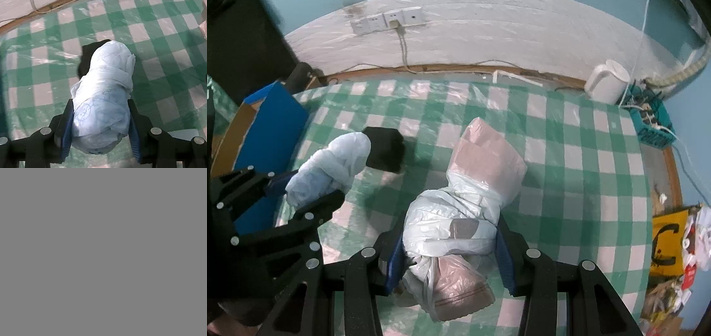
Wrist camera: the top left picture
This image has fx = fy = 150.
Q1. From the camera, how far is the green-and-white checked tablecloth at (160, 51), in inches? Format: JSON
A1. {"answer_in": 8.5}

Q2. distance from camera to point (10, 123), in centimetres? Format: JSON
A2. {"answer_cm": 19.6}

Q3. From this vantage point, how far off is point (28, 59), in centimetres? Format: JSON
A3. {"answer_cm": 22.6}

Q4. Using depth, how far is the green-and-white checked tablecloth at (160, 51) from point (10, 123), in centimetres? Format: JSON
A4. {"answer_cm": 26.1}

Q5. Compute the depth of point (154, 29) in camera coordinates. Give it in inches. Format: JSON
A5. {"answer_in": 8.8}

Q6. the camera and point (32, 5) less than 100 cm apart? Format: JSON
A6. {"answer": true}

